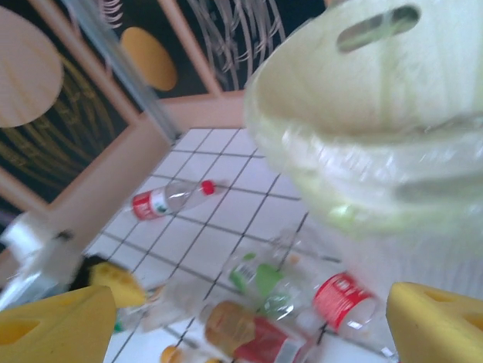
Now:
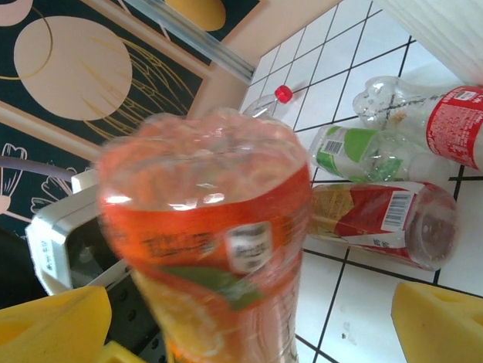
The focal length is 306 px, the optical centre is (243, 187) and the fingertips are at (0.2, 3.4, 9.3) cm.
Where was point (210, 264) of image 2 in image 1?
out of view
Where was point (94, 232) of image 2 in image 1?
out of view
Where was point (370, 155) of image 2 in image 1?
[273, 294]
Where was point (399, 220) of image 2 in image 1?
out of view
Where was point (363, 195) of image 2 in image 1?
[263, 331]
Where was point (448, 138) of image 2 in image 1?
[327, 309]
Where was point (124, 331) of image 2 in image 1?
out of view
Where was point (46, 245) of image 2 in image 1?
out of view
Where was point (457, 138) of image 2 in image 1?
[332, 313]
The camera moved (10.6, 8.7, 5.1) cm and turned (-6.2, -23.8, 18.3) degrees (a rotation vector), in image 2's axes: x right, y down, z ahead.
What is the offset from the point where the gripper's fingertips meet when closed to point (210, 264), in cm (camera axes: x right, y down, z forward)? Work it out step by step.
Match in image 1: out of view, so can't triangulate
Estimated depth ≈ 8.5 cm
Right of the camera = (x - centre x) × depth / focal length = (210 - 243) × 8.5 / 306 = -0.9 cm
Down from the camera = (y - centre y) × depth / focal length = (264 - 187) × 8.5 / 306 = 2.1 cm
Offset = (right, down, depth) - fingertips = (-0.9, 2.1, 8.5) - (0.2, 3.4, 9.3) = (-1.1, -1.3, -0.8) cm
Would closing now pinch that exact spot? maybe
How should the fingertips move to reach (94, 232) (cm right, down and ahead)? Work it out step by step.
Match in image 1: out of view, so can't triangulate
Estimated depth ≈ 15.2 cm
Right of the camera = (x - centre x) × depth / focal length = (94 - 243) × 15.2 / 306 = -7.4 cm
Down from the camera = (y - centre y) × depth / focal length = (232 - 187) × 15.2 / 306 = 2.2 cm
Offset = (right, down, depth) - fingertips = (-7.4, 2.2, 15.2) - (0.2, 3.4, 9.3) = (-7.6, -1.2, 5.9) cm
Would closing now pinch that exact spot? no
